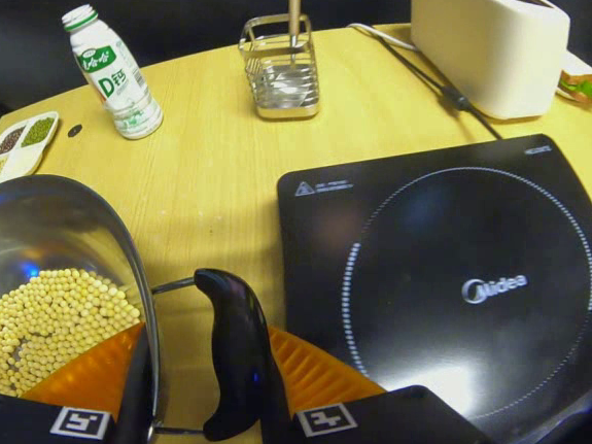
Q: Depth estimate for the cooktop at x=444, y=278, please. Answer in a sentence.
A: The estimated depth of the cooktop at x=444, y=278 from the camera is 198 millimetres.
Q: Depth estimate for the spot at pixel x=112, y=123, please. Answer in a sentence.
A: The estimated depth of the spot at pixel x=112, y=123 from the camera is 407 millimetres.
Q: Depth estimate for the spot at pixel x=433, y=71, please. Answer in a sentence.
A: The estimated depth of the spot at pixel x=433, y=71 from the camera is 387 millimetres.
